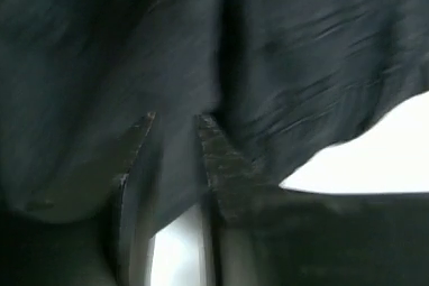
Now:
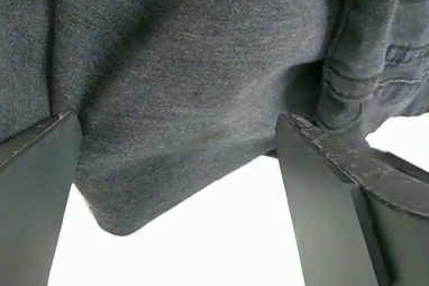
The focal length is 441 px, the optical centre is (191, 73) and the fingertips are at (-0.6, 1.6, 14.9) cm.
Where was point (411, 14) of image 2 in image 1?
[282, 64]
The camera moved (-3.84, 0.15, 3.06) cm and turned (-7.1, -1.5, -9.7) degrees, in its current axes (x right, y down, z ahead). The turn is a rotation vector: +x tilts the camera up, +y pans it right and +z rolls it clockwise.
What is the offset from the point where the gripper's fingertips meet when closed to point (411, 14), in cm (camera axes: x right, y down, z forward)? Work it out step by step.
Same point in image 1: (282, 64)
Lens distortion: small
Corrected for the turn = (282, 64) rotated by (7.1, 1.5, 9.7) degrees = (300, 26)
Parallax in x = 300 − 411 = -111 px
Pixels from centre = 300 − 191 = 109 px
Depth = (focal length × move right − pixels from centre × move ahead) ÷ parallax = (441 × (-3.84) − 109 × 3.06) ÷ (-111) = (-1693.44 − 333.54) ÷ (-111) = -2026.98 ÷ (-111) = 18.3 cm
Right of the camera = (x − centre x) × depth ÷ focal length = (411 − 191) × 18.3 ÷ 441 = 9.1 cm
Down from the camera = (y − centre y) × depth ÷ focal length = (14 − 73) × 18.3 ÷ 441 = -2.4 cm
Offset = (right, down, depth) − fingertips = (9.1, -2.4, 18.3) − (-0.6, 1.6, 14.9) = (9.7, -4.0, 3.4) cm
Is that point where the fingertips would close? no
